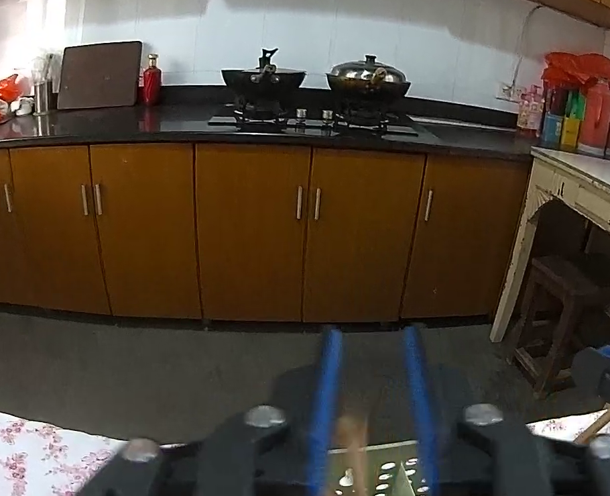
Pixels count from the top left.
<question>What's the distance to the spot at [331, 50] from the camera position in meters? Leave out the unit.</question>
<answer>1.63</answer>
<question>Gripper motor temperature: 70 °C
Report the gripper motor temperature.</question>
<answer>70 °C</answer>
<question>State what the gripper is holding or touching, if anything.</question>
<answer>Unclear; a blurry tan object is near the fingers</answer>
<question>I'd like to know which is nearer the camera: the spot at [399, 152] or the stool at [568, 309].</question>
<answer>stool at [568, 309]</answer>
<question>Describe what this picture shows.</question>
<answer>A kitchen with brown cabinets under a black counter, two lidded pans on a stove, and a blurry gripper with blue fingers above a floral cloth in front.</answer>
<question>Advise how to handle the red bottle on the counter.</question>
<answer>Grip it firmly around the body and keep it upright so it doesn't tip or spill.</answer>
